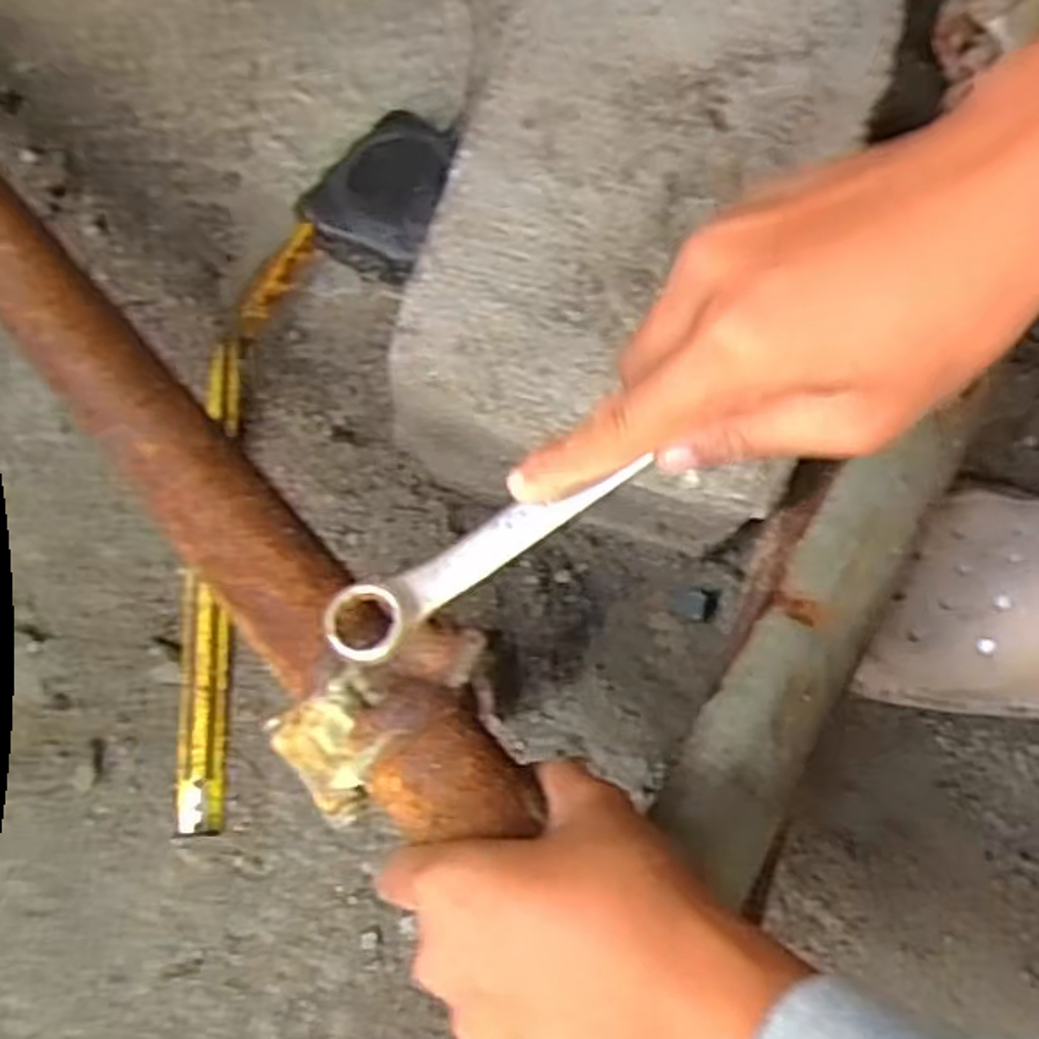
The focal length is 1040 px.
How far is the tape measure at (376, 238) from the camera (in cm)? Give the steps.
Edge pixels: (419, 114), (174, 820)
Real size ~ 39.6 cm
Apparent size = sqrt((419 - 174)**2 + (820 - 114)**2) = 747 px
Distance = focal length * real size / apparent size = 1040 * 39.6 / 747 = 55.1 cm
